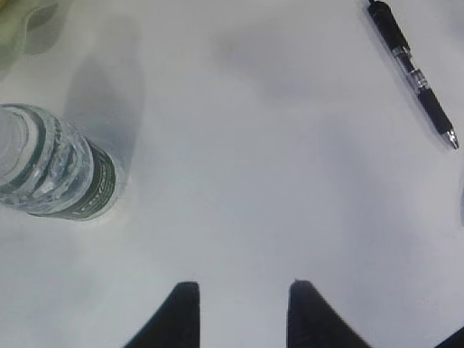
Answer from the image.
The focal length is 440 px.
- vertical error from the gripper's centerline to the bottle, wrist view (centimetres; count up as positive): 1.0
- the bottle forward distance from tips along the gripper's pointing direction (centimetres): 11.8
